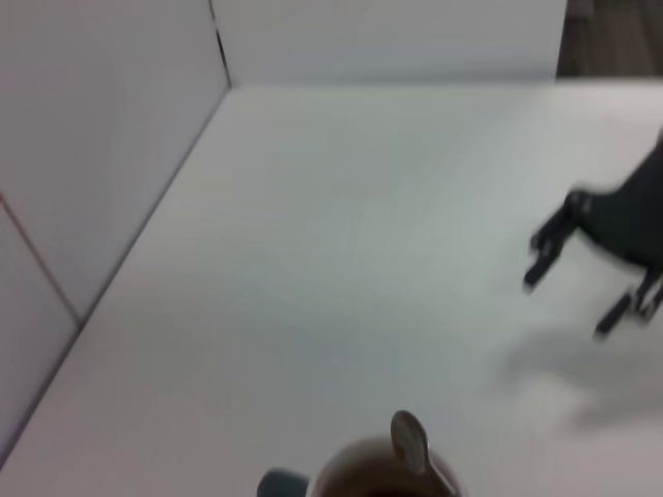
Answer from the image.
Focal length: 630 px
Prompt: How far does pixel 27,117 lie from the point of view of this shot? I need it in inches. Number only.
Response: 17.9

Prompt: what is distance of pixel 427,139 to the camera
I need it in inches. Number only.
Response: 27.1

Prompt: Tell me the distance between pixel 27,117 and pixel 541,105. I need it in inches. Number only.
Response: 20.8

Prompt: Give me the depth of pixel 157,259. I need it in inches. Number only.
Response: 23.3

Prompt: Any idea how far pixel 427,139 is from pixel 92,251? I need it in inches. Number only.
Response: 14.3

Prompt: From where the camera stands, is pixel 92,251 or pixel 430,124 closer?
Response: pixel 92,251

